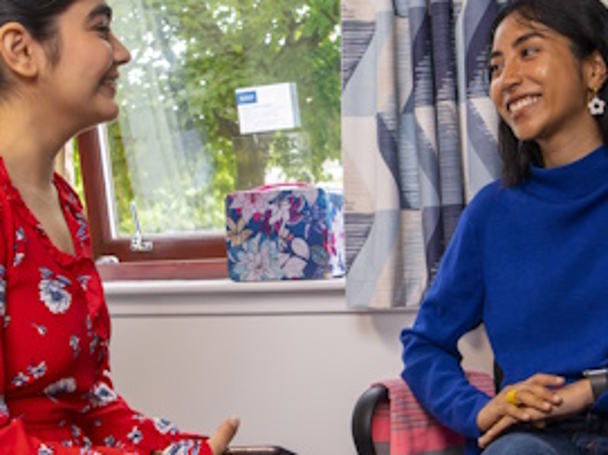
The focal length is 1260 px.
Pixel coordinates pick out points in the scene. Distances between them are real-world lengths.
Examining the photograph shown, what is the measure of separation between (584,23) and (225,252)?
138cm

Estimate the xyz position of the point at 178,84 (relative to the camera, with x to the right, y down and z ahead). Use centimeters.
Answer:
(-33, -38, 337)

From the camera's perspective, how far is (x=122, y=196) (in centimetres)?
349

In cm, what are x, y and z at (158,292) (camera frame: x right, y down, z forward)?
(-36, 16, 313)

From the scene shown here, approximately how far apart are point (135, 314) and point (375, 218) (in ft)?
2.69

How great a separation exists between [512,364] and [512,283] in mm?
135

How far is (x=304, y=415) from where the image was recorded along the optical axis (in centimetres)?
295

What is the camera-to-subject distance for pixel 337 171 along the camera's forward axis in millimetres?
3159

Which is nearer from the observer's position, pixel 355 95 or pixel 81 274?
pixel 81 274

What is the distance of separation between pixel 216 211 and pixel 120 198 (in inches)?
12.6

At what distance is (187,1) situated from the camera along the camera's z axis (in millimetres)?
3355

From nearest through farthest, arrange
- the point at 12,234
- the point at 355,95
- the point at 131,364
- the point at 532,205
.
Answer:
the point at 12,234 < the point at 532,205 < the point at 355,95 < the point at 131,364

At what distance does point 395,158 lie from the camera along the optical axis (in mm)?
2636

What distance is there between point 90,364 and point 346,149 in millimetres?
1016

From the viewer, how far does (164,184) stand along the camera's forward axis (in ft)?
11.2

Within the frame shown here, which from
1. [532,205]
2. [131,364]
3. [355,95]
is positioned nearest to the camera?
[532,205]

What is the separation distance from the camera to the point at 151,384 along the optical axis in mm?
3161

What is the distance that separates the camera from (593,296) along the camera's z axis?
2.00 meters

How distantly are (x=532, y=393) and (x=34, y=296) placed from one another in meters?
0.71

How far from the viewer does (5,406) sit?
1.62m

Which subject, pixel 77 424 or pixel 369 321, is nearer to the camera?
pixel 77 424

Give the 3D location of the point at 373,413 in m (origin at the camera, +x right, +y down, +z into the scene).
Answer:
(0.12, 0.31, 2.12)
